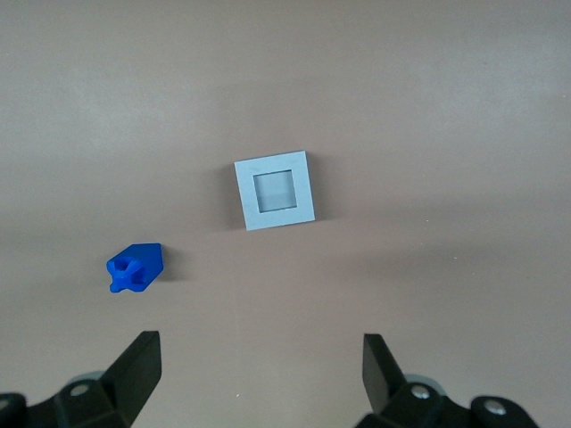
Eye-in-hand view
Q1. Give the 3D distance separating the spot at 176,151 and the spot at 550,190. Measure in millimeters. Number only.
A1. 573

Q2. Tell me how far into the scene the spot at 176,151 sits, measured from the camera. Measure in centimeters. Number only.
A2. 50.3

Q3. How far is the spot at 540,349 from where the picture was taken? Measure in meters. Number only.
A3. 0.579

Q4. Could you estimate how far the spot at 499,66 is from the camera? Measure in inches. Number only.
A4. 19.3

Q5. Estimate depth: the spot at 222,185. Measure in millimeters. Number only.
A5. 514

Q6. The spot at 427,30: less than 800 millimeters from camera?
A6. Yes.

